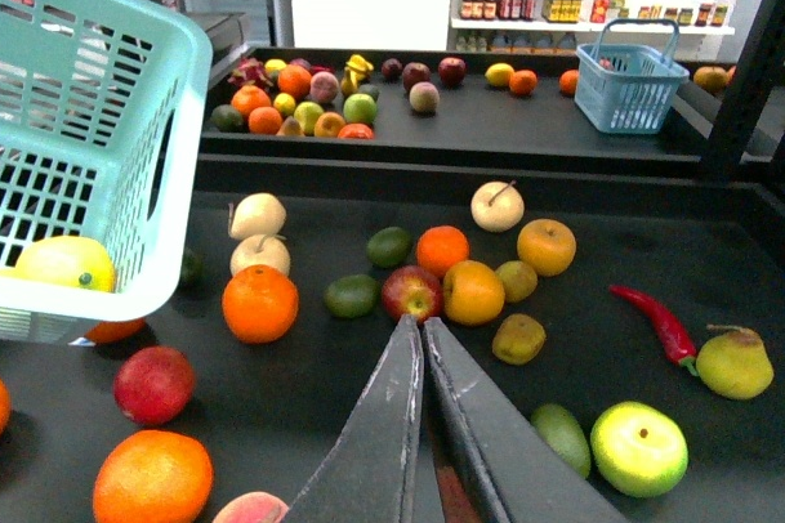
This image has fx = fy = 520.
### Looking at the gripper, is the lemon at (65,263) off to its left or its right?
Left

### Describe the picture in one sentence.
A gripper reaches over a dark table scattered with assorted fruit, with a pale green basket at the left and more fruit and shelves in the background.

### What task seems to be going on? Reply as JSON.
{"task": "picking up produce, possibly to put it in a basket"}

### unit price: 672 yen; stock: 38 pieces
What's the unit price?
672 yen

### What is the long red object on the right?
A red chili pepper

